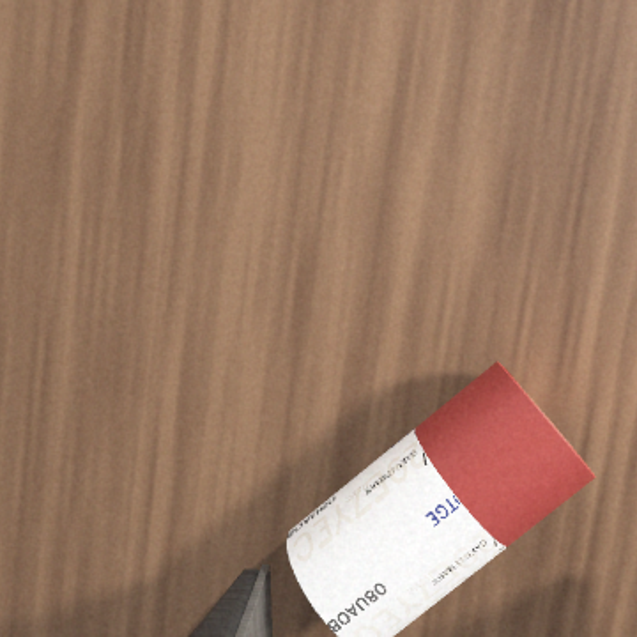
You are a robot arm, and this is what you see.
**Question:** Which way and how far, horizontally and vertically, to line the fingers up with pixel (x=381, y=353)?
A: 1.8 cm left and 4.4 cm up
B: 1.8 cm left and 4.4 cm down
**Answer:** A

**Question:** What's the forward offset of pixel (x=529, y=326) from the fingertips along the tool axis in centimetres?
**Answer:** 1.4 cm.

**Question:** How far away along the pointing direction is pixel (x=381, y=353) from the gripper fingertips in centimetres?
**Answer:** 1.3 cm.

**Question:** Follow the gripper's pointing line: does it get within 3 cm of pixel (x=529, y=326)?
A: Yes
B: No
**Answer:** B

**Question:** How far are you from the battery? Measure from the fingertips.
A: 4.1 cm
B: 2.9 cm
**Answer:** B

